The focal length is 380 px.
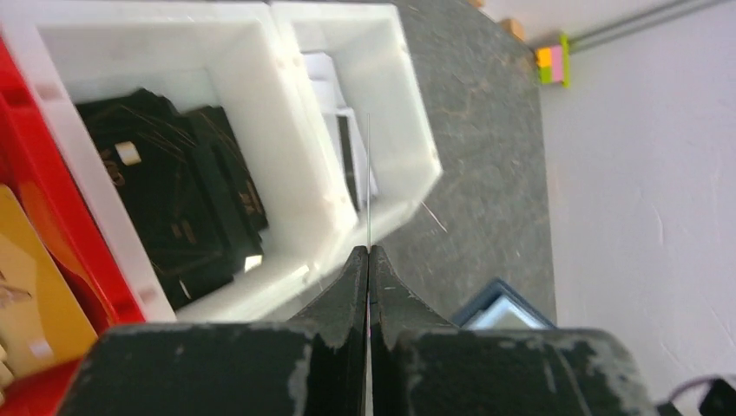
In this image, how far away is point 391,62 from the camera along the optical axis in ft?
1.004

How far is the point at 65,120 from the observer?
14.6 cm

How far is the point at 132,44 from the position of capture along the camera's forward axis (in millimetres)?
184

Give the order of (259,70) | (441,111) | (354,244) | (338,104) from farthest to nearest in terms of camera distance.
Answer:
1. (441,111)
2. (338,104)
3. (354,244)
4. (259,70)

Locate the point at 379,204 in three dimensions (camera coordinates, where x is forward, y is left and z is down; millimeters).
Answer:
(343, -5, -4)

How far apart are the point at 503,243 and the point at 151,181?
1.568 ft

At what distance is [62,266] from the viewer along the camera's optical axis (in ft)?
0.569

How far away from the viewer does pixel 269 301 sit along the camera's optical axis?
244mm

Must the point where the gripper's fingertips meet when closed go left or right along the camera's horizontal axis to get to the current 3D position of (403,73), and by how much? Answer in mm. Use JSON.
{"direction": "right", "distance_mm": 25}

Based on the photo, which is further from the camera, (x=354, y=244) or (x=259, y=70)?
(x=354, y=244)

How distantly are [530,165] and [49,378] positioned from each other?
664 mm

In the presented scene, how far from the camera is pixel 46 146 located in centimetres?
14.1

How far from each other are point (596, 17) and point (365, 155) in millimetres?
569

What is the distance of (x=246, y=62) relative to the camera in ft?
0.752

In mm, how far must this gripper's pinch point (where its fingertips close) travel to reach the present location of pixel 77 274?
134

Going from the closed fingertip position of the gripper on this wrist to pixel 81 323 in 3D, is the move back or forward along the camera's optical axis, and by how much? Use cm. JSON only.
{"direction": "forward", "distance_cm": 2.7}

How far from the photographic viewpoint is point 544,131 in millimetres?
749

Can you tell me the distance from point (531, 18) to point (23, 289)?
74.0 cm

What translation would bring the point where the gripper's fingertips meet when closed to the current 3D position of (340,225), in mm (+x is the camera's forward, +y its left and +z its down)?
(92, 20, -8)

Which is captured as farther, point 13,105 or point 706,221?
point 706,221

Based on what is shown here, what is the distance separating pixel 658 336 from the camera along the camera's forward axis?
0.613 m

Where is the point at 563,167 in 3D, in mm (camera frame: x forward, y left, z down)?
(726, -368, -80)

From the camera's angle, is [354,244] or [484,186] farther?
[484,186]

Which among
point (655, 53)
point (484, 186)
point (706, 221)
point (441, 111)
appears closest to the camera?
point (441, 111)

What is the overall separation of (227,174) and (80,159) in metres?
0.103

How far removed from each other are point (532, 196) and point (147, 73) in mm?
601

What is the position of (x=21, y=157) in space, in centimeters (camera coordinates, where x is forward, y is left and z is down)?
(14.1, 13.4, -2.0)
